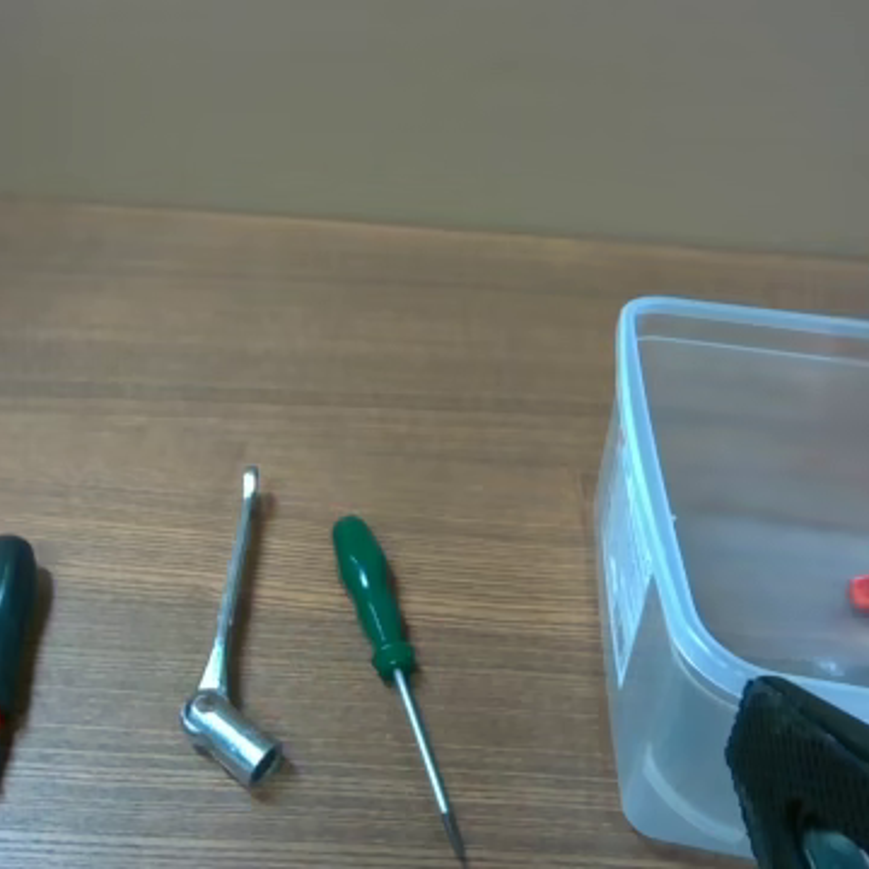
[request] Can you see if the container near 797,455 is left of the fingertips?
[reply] no
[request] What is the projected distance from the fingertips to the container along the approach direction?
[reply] 22.3 cm
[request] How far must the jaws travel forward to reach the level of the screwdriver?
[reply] 18.8 cm
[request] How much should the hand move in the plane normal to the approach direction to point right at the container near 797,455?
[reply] right by 18.2 cm / down by 8.0 cm
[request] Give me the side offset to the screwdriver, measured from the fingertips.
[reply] left by 0.4 cm
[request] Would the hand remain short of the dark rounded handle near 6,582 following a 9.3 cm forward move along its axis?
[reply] yes
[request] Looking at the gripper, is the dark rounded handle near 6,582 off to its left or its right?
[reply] left
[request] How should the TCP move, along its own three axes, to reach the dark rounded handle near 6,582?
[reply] left by 13.0 cm / down by 9.9 cm / forward by 15.8 cm
